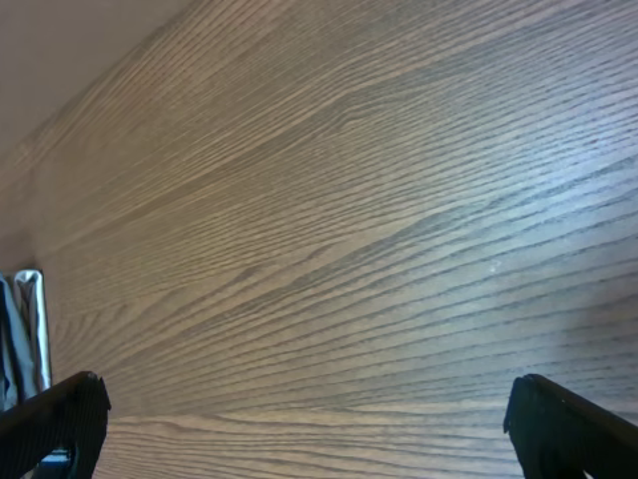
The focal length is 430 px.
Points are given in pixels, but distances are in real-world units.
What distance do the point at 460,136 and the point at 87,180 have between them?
420 millimetres

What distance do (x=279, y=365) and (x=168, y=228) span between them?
0.579 feet

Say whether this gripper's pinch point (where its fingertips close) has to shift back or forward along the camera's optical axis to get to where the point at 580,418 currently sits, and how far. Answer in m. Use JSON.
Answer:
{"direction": "back", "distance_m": 0.022}

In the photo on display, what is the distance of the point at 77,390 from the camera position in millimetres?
83

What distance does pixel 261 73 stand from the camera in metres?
0.356

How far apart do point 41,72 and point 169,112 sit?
0.154 m

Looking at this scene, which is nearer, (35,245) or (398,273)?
(398,273)

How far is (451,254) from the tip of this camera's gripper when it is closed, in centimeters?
20.4

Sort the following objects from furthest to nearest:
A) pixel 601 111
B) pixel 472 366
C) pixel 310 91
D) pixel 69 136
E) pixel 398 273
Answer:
pixel 69 136
pixel 310 91
pixel 398 273
pixel 472 366
pixel 601 111

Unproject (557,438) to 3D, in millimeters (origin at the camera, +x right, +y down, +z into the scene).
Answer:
(44, 36, 79)

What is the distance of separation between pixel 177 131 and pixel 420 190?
248 mm

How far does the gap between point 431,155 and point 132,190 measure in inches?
12.43

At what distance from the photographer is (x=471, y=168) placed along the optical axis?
10.68 inches

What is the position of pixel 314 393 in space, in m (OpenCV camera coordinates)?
(-0.004, 0.118, 0.333)

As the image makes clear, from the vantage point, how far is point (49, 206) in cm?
53.5

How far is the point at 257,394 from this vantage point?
1.189ft

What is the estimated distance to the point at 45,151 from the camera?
540mm

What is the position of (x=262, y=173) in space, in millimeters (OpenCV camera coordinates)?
(-47, -55, 357)

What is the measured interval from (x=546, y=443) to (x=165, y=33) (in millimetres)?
457

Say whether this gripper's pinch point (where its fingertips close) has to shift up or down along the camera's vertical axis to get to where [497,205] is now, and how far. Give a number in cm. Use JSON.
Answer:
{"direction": "up", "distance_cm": 5.5}

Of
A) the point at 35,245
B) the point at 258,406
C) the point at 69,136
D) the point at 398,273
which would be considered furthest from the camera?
the point at 35,245

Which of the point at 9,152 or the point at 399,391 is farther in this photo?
the point at 9,152

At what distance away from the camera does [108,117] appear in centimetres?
46.9

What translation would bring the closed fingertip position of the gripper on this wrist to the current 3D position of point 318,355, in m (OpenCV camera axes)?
(0.002, 0.054, 0.236)

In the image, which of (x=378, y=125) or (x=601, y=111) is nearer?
(x=601, y=111)

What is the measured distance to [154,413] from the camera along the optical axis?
433 mm

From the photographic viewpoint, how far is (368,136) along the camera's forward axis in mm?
307
